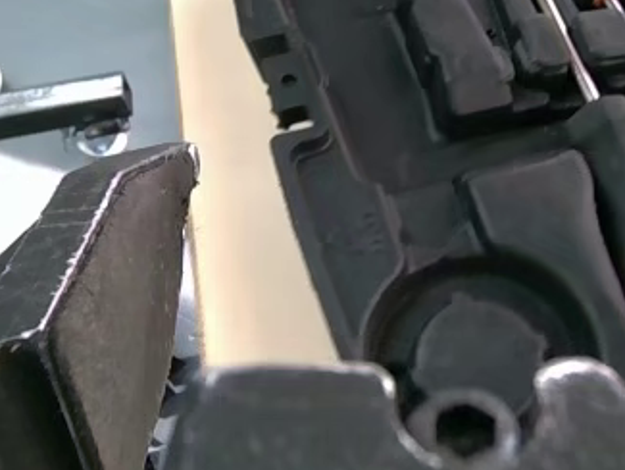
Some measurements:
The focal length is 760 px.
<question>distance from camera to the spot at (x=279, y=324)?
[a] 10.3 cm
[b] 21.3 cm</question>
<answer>b</answer>
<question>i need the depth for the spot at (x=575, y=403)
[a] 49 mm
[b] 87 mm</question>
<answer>a</answer>
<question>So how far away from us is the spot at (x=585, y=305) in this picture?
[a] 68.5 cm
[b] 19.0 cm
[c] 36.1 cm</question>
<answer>b</answer>
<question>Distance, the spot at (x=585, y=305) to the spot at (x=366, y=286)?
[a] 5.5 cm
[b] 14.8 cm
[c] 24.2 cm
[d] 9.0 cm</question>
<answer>a</answer>
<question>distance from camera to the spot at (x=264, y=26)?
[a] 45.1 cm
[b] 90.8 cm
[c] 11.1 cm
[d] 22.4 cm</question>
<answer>d</answer>
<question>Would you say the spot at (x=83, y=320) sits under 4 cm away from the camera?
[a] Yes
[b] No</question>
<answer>b</answer>
